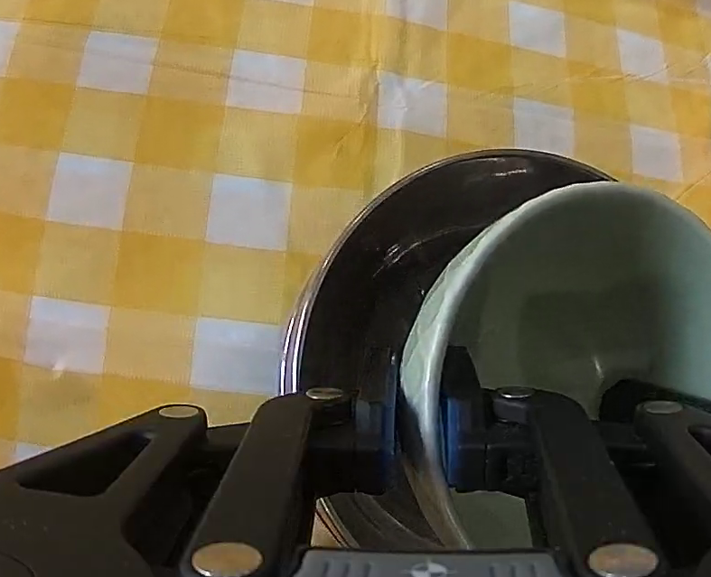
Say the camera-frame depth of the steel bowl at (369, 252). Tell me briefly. The camera is 16.0 cm from the steel bowl at (369, 252).
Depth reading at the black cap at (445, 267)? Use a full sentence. I'd need a view that shows the black cap, and this one doesn't.
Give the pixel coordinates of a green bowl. (604, 286)
